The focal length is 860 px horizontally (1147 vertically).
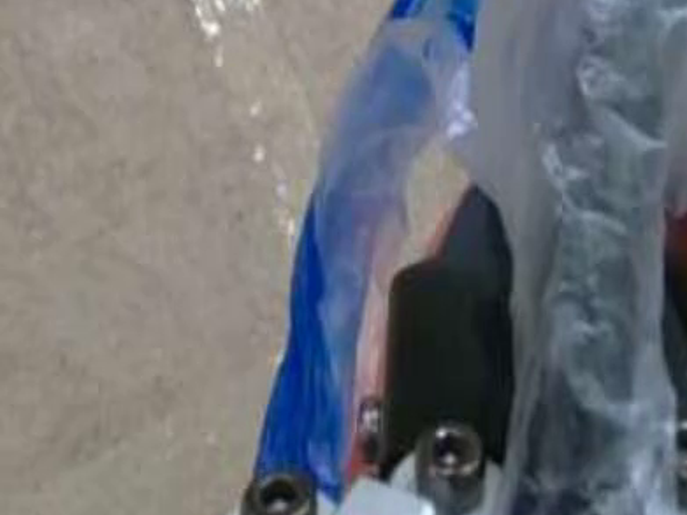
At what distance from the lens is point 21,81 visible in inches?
18.97

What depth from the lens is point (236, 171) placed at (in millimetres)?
492

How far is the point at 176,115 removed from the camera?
49.5cm

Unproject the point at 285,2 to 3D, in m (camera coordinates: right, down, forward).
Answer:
(-0.033, -0.117, 0.533)

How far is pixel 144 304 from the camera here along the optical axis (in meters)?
0.460

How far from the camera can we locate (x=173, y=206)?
47.9cm

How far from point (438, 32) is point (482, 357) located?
0.165ft

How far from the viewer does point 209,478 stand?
0.439 m

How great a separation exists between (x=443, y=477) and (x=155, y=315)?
0.377 meters

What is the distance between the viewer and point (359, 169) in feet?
0.506

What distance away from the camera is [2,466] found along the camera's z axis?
423 mm

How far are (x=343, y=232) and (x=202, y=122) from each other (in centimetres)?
35.5

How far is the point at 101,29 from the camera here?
501mm

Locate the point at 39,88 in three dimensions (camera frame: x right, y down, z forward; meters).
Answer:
(-0.161, -0.068, 0.483)

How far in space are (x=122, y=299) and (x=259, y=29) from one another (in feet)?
0.491

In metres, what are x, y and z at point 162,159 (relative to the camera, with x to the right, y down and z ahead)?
(-0.097, -0.041, 0.485)
